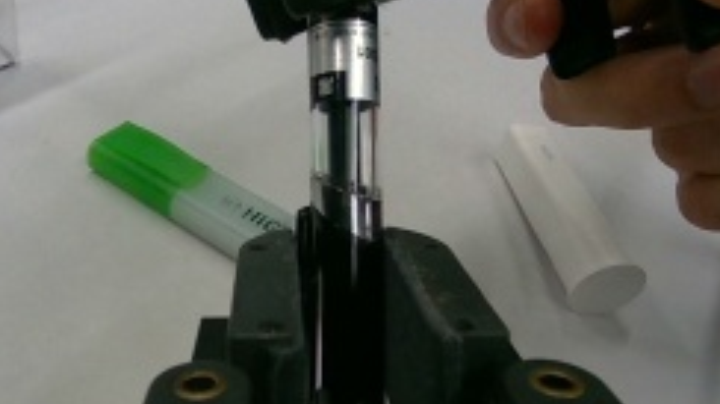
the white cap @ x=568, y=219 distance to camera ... 24.0 cm
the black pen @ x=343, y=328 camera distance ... 9.2 cm
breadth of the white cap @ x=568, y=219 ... 2.5 cm
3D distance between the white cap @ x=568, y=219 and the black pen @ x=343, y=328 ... 17.9 cm
